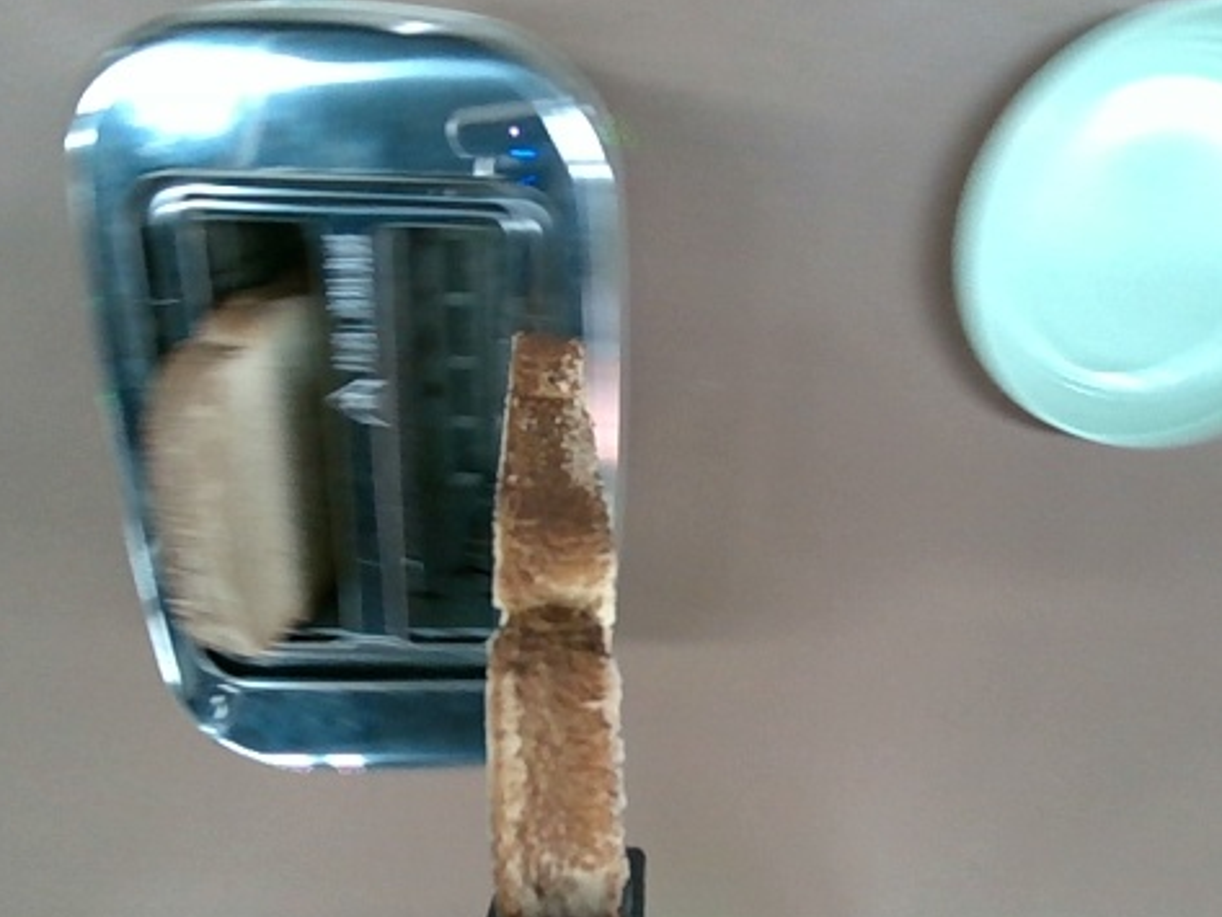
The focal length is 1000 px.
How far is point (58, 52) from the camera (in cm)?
42.0
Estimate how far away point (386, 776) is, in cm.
57.9
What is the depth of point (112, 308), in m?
0.288
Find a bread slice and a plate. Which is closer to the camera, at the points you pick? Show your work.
Bread slice: at (231, 427), depth ≈ 27.4 cm
Plate: at (1184, 213), depth ≈ 46.8 cm
Compare the depths: 27.4 < 46.8
Answer: bread slice
